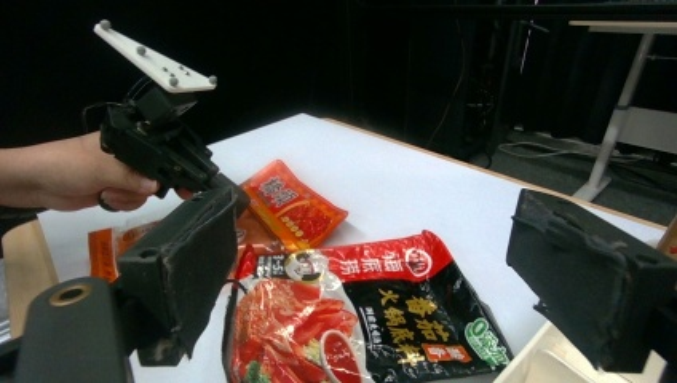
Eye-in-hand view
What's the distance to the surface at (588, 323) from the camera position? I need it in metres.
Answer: Around 0.072 metres.
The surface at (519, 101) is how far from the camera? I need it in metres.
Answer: About 2.032 metres.
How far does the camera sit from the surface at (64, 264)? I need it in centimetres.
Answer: Maybe 38.3 centimetres.
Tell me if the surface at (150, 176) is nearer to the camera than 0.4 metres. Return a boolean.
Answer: true
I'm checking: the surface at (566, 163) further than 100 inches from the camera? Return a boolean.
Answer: false
